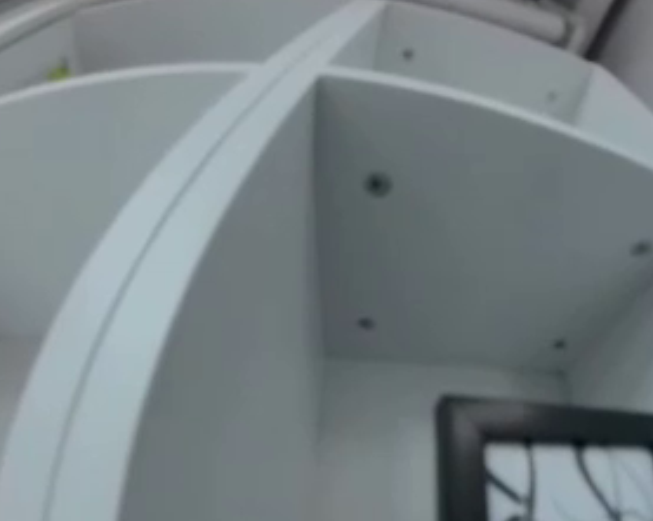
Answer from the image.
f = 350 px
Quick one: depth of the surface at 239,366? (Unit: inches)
approx. 4.7in
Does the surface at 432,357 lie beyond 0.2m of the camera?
yep
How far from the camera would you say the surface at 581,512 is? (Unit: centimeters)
approx. 7.6cm
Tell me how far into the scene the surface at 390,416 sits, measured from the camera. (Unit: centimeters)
approx. 29.4cm
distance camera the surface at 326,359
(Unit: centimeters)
approx. 33.8cm
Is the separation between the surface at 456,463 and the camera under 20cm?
yep
